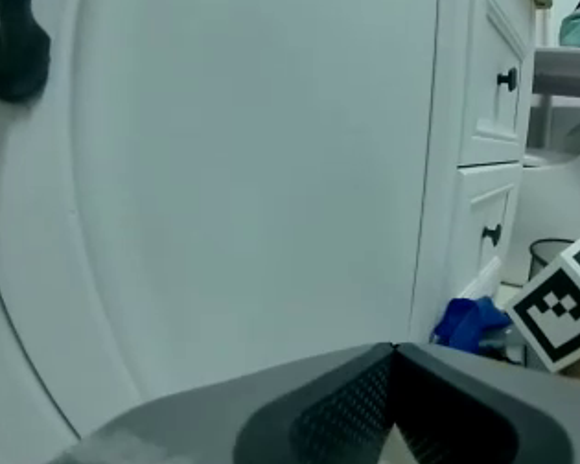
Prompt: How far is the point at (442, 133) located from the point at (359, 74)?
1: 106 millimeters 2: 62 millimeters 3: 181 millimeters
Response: 1

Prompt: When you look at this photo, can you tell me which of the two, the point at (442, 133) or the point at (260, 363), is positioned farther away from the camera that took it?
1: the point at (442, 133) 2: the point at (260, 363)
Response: 1

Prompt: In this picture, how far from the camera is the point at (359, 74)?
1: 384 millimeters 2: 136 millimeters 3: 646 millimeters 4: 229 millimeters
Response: 2

